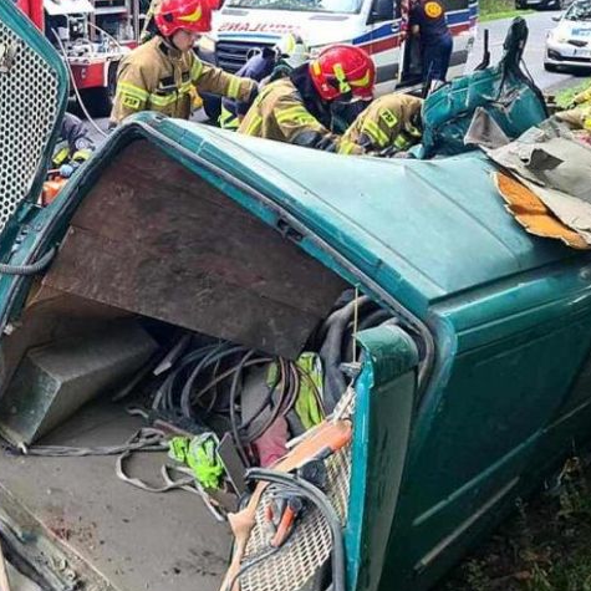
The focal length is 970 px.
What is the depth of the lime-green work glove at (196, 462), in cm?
309.6
